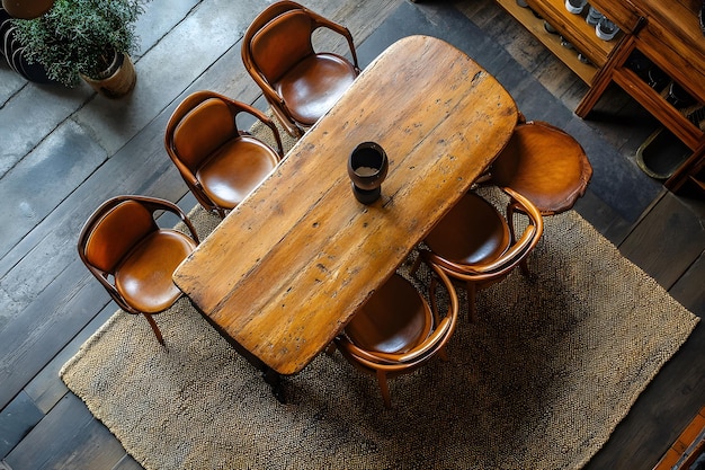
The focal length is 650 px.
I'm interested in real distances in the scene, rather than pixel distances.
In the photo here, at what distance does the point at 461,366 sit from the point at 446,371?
77mm

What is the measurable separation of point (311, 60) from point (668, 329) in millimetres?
2272

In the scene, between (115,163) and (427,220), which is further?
(115,163)

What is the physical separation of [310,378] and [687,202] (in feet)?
7.30

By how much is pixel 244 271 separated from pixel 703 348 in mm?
2331

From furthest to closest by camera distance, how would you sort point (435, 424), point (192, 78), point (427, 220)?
point (192, 78)
point (435, 424)
point (427, 220)

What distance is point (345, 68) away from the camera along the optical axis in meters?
3.34

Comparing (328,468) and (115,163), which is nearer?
(328,468)

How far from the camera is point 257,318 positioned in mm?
2541

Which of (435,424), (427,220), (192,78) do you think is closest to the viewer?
(427,220)

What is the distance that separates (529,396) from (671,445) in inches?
27.8

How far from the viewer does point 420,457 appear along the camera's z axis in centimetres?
310

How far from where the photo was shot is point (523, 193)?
301 centimetres

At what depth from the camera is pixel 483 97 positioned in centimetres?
281

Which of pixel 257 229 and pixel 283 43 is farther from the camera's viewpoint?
pixel 283 43

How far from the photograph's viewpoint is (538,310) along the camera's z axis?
3320 millimetres

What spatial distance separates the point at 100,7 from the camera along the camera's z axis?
3.28 metres

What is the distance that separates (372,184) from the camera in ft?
8.07

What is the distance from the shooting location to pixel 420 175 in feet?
8.89

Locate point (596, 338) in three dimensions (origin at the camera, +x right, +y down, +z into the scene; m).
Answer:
(1.23, 0.52, 3.27)

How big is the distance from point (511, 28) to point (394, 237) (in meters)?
1.90

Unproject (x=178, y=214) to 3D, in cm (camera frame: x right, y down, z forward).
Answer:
(-81, -9, 302)

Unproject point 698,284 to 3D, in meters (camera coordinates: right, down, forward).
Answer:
(1.80, 0.26, 3.38)
